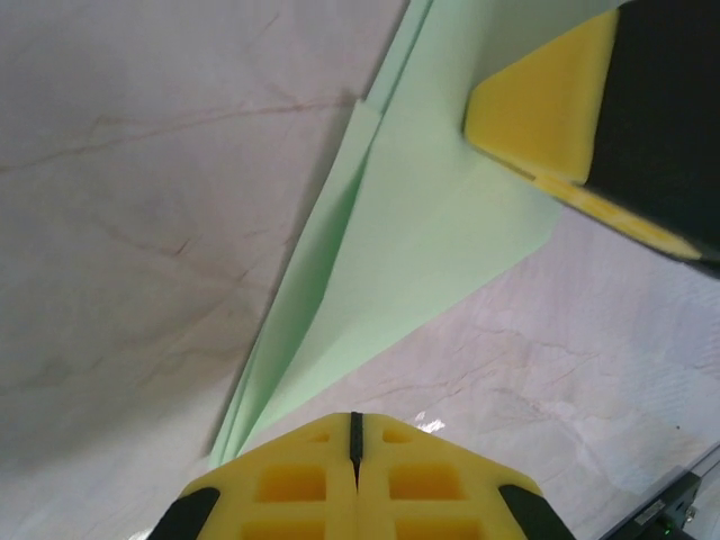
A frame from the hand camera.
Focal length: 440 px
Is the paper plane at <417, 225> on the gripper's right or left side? right
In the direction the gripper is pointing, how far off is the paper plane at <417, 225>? 48 millimeters
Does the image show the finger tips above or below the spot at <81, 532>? above
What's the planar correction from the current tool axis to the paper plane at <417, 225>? right by 17 millimeters, up by 30 millimeters
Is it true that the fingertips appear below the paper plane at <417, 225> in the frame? yes
